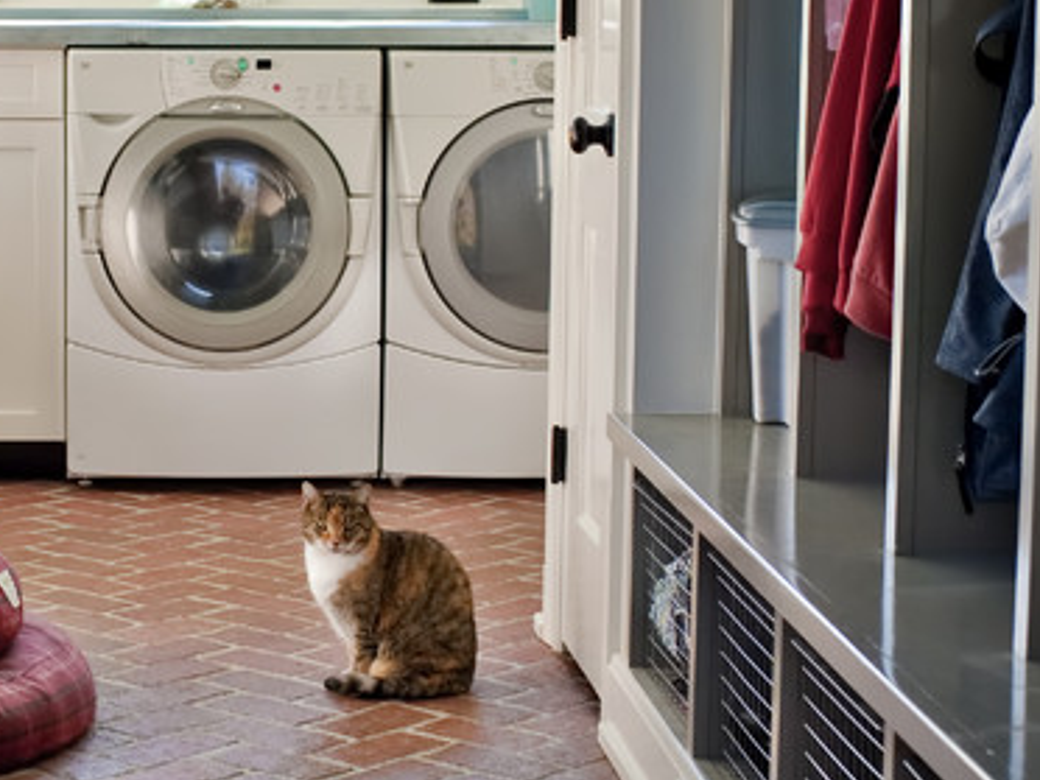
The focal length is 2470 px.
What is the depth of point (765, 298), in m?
3.54
